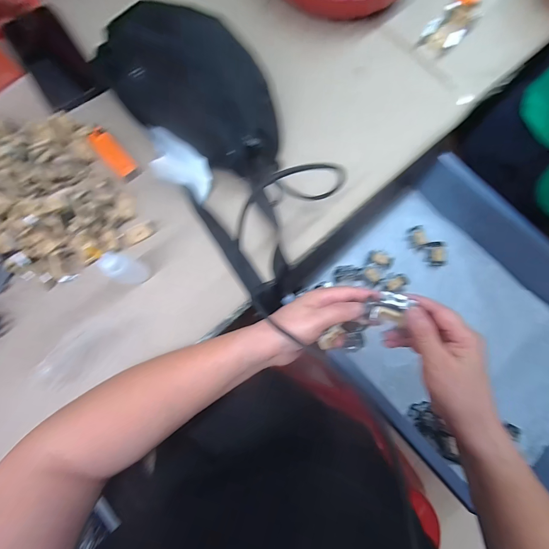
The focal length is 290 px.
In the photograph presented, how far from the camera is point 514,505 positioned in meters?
0.242

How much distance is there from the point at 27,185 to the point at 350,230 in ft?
1.760

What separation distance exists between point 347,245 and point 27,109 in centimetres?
55.8

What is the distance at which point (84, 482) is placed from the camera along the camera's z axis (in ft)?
0.784

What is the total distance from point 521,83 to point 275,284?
1.976 ft

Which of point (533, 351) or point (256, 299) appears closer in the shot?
point (256, 299)

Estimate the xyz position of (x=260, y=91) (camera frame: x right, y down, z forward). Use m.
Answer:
(-0.016, -0.216, 0.336)

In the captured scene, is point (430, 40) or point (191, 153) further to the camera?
point (430, 40)

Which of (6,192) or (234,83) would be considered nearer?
(234,83)

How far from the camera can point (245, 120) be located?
31.7 centimetres

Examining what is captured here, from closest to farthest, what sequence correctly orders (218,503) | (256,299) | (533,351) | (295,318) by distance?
(295,318)
(256,299)
(218,503)
(533,351)

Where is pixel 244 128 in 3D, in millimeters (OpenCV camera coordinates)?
(-33, -162, 317)

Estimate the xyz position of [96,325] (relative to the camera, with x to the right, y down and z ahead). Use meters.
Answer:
(-0.200, 0.057, 0.333)

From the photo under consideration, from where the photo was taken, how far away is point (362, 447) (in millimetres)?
449

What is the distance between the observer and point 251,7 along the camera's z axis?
1.345 feet

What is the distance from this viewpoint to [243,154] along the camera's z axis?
322 mm

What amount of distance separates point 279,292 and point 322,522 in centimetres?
33.6

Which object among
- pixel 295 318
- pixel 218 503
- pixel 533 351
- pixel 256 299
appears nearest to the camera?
pixel 295 318

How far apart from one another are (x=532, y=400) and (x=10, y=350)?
83.5 cm

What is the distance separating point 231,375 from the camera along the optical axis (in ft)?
0.948

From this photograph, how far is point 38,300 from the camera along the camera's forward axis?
34.0cm

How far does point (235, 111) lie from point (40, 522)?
385 mm

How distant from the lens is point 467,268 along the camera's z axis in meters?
0.598
